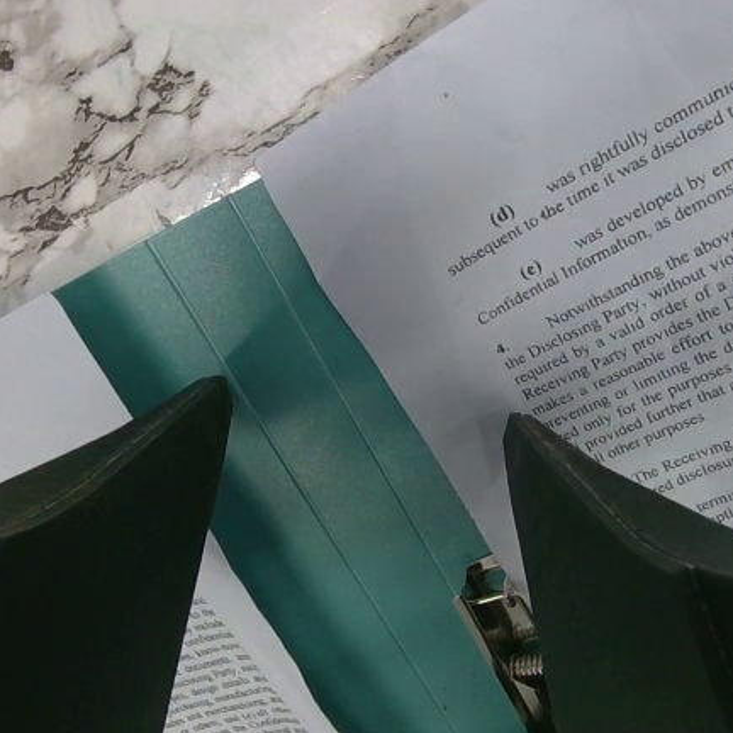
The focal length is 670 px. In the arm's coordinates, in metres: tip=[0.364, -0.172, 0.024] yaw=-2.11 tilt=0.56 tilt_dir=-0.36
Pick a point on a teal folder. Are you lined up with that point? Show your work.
Teal folder: at (350, 538)
Spot straight below the gripper: (358, 419)
Error right in the image: about -0.002 m
Error up in the image: about -0.034 m
Image right, in the arm's axes = (cos(yaw), sin(yaw)) = (cos(-2.11), sin(-2.11)) = (-0.513, -0.858)
Image up, in the arm's axes = (-sin(yaw), cos(yaw)) = (0.858, -0.513)
Move = error right * image right + error up * image up = -0.002 * (-0.513, -0.858) + (-0.034) * (0.858, -0.513) = (-0.028, 0.019) m
Target = tip + move = (0.364, -0.172) + (-0.028, 0.019) = (0.336, -0.153) m
Distance to move = sqrt((-0.028)^2 + 0.019^2) = 0.034 m
Lined up (within 0.02 m)? 0.034 >= 0.02, so no
